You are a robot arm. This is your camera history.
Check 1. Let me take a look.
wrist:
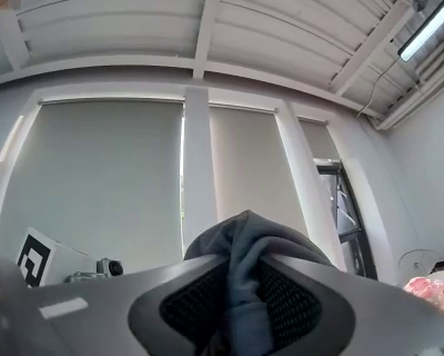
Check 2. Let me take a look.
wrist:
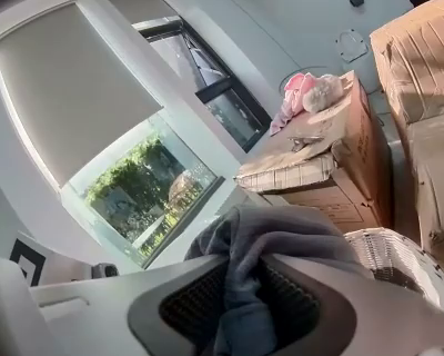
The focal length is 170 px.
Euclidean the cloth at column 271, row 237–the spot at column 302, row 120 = 68.6 cm
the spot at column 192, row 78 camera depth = 158.6 cm
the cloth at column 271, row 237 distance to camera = 10.1 cm
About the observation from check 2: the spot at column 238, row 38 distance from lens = 134.1 cm
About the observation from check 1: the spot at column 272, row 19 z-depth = 114.5 cm
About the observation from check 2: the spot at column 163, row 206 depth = 119.7 cm
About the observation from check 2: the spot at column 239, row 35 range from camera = 136.4 cm
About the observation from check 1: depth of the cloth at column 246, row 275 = 9.4 cm
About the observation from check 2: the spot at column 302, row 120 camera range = 64.4 cm
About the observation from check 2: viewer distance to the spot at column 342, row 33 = 138.6 cm
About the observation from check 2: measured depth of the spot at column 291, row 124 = 73.4 cm
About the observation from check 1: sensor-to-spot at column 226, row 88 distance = 154.2 cm
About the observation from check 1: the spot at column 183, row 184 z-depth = 108.9 cm
